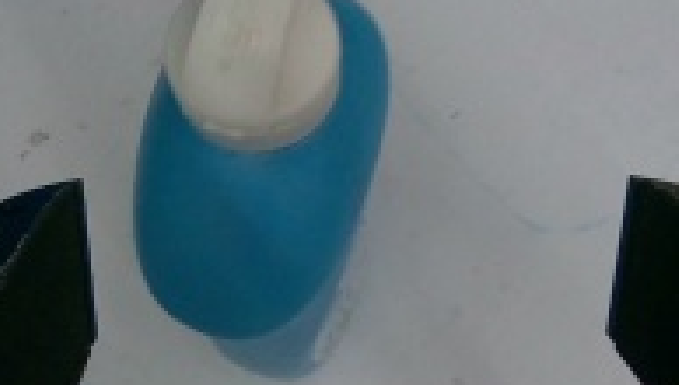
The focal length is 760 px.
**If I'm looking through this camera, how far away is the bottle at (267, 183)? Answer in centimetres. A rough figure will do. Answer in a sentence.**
The distance from the camera to the bottle at (267, 183) is 15cm.

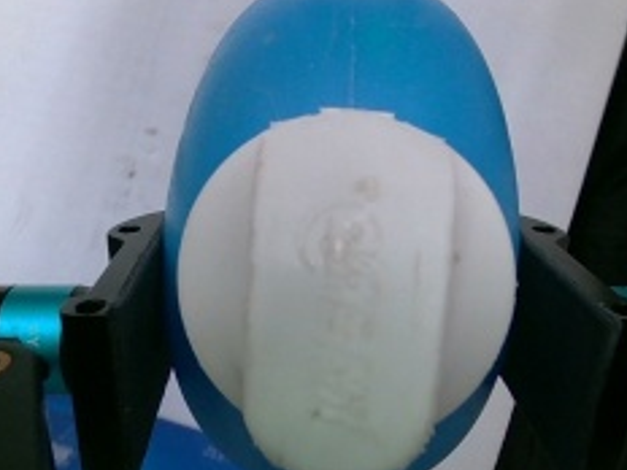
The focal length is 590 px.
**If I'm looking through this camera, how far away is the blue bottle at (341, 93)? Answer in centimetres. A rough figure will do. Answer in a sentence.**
The distance from the camera to the blue bottle at (341, 93) is 8cm.

